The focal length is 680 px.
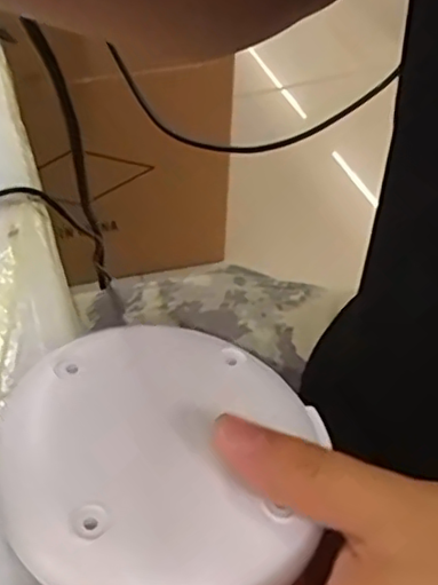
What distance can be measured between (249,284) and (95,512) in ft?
1.07

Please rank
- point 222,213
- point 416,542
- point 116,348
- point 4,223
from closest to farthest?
point 416,542
point 116,348
point 4,223
point 222,213

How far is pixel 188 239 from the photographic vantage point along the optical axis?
4.305 feet

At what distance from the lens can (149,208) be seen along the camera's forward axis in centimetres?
121.1

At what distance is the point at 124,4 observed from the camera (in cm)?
22.9

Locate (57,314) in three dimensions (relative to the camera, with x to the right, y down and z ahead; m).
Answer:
(-0.066, 0.009, 0.276)

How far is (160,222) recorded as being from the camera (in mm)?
1248

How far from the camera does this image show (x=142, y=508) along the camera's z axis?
19.7 centimetres

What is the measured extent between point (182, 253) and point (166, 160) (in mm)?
218

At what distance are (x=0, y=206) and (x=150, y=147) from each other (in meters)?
0.85

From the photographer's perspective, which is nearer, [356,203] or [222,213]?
[356,203]

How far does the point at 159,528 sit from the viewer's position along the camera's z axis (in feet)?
0.64

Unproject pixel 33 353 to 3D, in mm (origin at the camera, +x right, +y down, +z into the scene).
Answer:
(-72, 23, 261)

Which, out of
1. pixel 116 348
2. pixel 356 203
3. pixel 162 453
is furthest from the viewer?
pixel 356 203

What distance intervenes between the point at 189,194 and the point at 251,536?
107.4 centimetres

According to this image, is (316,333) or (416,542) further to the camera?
(316,333)

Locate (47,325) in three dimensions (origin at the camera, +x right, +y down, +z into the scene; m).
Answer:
(-0.069, 0.013, 0.271)

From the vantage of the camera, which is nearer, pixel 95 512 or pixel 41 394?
pixel 95 512

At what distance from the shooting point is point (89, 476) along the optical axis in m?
0.20

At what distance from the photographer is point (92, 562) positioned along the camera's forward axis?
18.6 cm

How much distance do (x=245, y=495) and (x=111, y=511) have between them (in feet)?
0.14

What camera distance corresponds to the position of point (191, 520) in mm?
199

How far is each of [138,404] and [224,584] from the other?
6.3 cm
